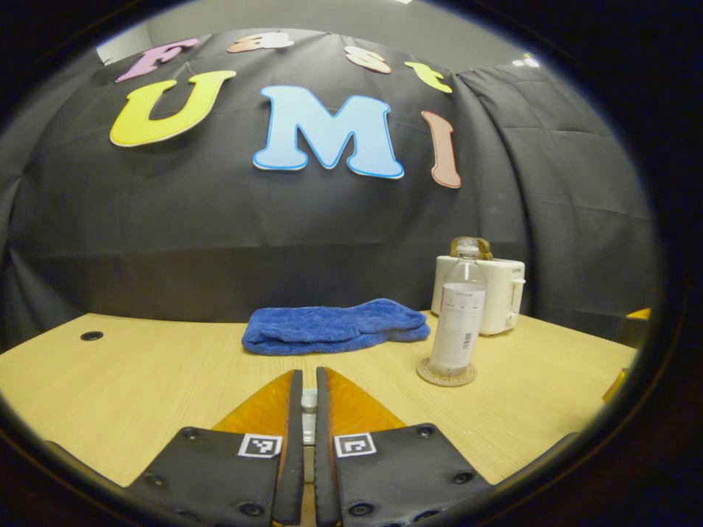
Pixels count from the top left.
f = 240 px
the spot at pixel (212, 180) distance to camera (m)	0.418
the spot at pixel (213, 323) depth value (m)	0.444
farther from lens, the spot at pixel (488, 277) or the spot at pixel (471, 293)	spot at pixel (488, 277)
